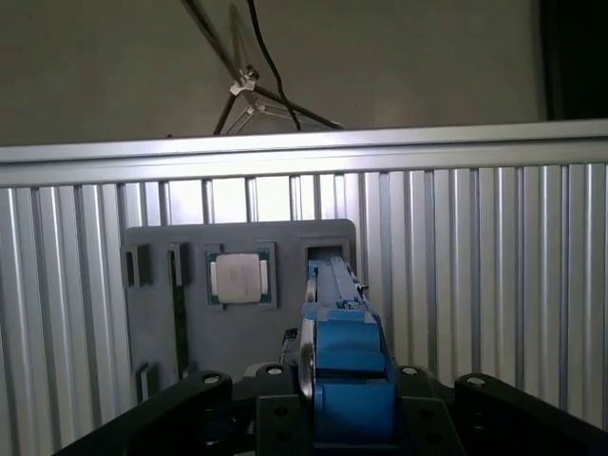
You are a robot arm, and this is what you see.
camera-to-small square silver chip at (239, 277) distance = 32 cm.
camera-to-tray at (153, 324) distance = 33 cm.
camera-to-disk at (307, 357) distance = 12 cm.
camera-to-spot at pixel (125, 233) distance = 34 cm.
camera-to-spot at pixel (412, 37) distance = 115 cm.
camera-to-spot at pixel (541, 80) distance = 114 cm.
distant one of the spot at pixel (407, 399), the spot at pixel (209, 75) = The spot at pixel (209, 75).
